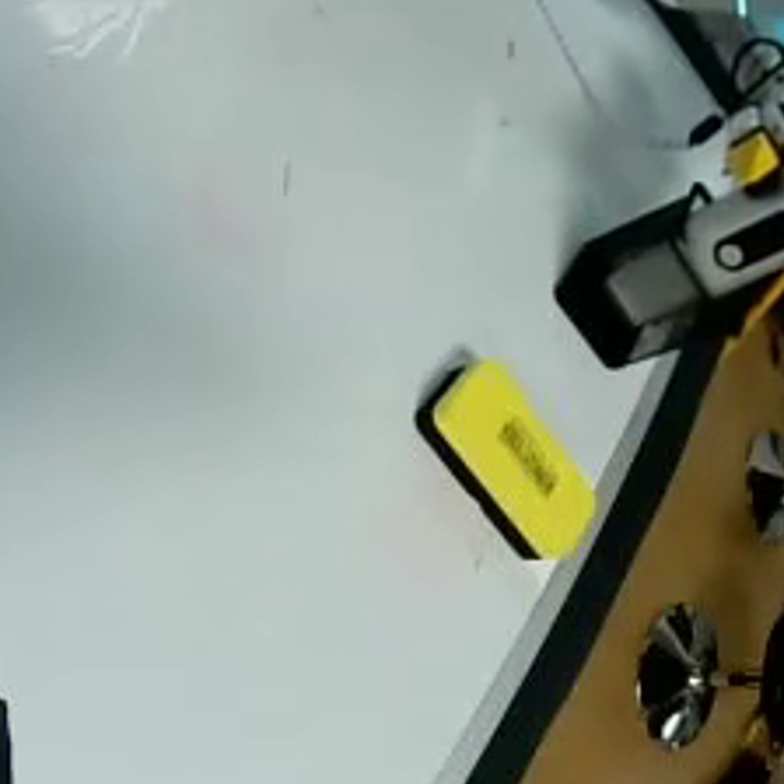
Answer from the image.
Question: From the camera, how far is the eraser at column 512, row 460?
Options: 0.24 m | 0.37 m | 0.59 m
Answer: 0.37 m

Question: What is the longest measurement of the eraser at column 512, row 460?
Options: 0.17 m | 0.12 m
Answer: 0.12 m

